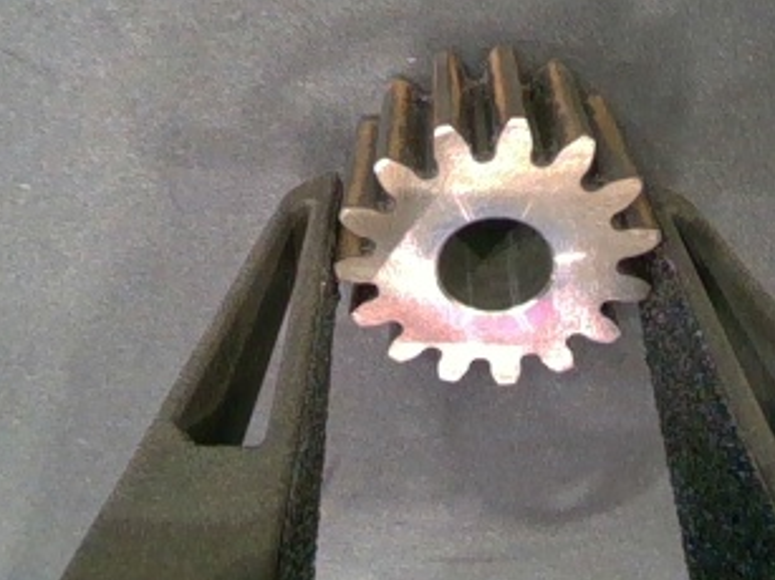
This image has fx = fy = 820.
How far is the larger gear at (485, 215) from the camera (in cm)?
10.7
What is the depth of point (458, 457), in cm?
16.4
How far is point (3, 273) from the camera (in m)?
0.143
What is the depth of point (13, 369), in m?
0.155
